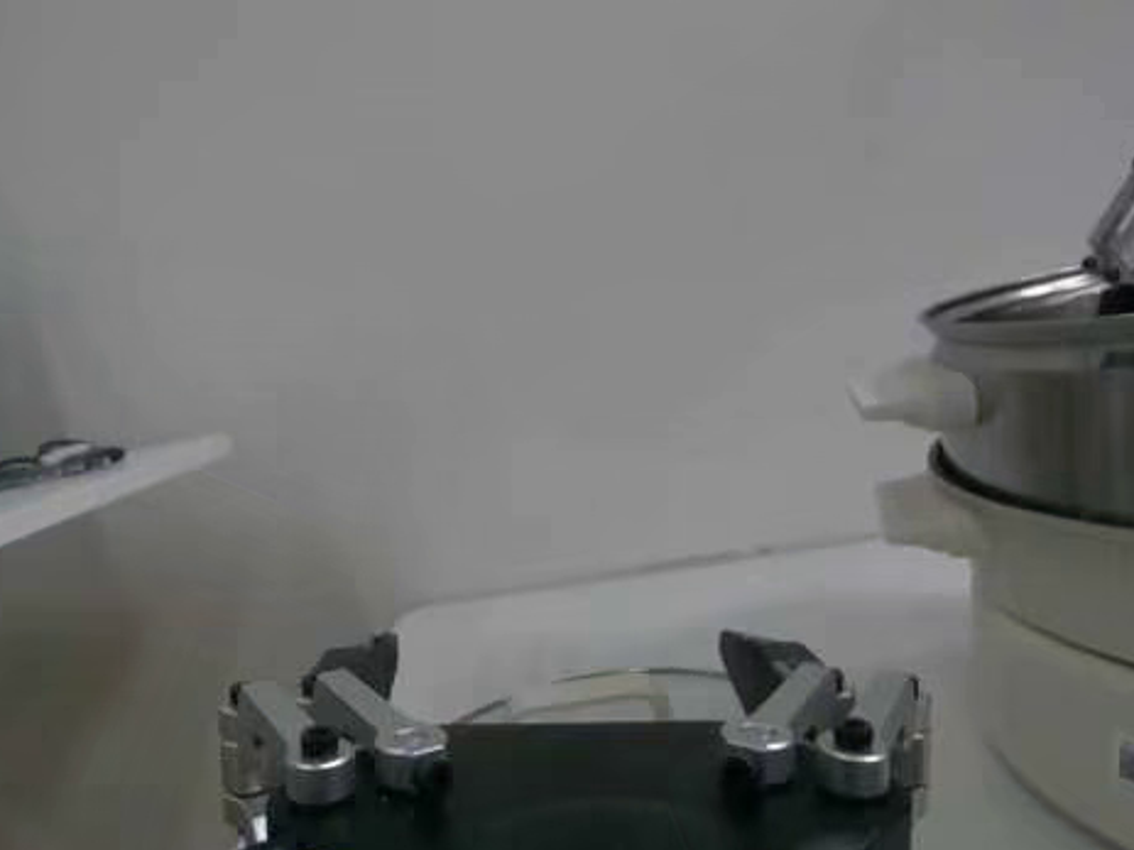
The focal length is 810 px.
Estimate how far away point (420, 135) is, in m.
0.725
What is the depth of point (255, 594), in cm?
85.7
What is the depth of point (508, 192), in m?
0.722
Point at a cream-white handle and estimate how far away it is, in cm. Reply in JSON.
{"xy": [922, 395], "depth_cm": 34.5}
